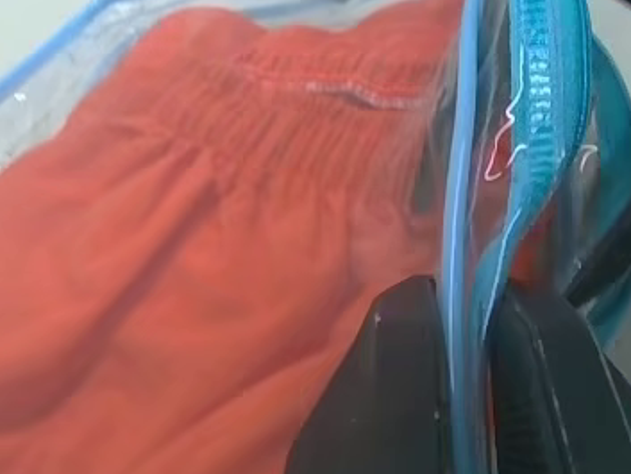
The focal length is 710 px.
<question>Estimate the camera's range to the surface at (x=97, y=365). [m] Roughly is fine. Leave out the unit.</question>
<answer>0.17</answer>
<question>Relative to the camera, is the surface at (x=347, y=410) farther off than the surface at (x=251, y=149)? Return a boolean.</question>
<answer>false</answer>
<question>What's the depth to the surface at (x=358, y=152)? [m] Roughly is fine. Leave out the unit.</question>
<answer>0.17</answer>
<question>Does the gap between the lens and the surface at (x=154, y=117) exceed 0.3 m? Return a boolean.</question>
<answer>false</answer>
